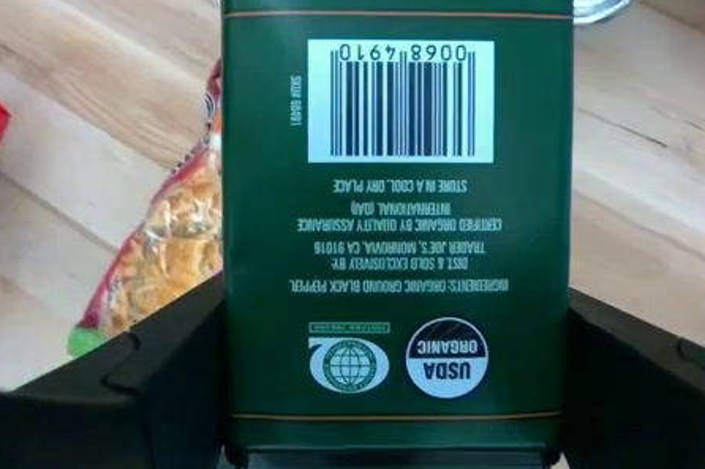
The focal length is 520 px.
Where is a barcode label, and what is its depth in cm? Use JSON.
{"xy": [399, 92], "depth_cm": 7.8}
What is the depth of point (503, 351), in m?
0.081
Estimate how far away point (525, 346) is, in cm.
8.1
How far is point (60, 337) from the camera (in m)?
0.243
